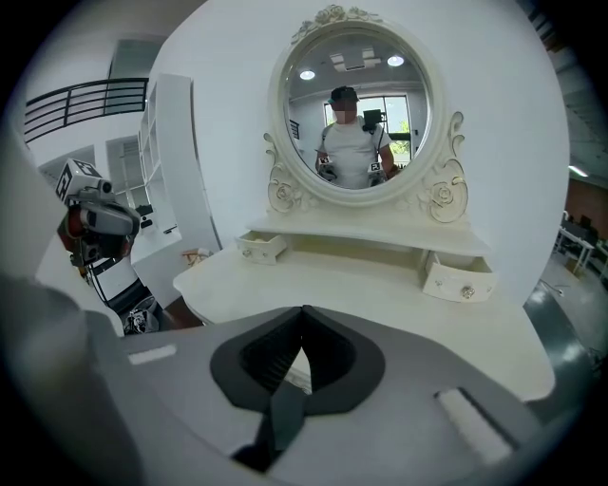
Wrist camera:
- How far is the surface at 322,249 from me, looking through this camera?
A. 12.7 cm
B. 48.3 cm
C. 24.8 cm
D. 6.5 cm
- B
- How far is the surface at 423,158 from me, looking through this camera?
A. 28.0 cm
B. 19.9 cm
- A
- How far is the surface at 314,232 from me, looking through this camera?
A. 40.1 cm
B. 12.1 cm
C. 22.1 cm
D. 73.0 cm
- A
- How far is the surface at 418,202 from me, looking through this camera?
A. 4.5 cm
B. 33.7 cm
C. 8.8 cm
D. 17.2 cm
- B
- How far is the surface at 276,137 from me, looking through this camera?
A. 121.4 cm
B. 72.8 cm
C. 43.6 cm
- C
